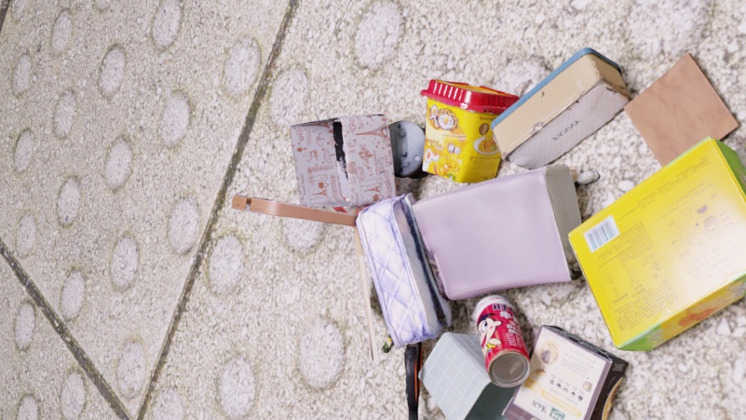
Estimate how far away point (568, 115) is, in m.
1.037
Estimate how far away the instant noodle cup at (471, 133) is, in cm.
116.1
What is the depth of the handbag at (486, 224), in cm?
108.8
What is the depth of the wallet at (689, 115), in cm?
100.0
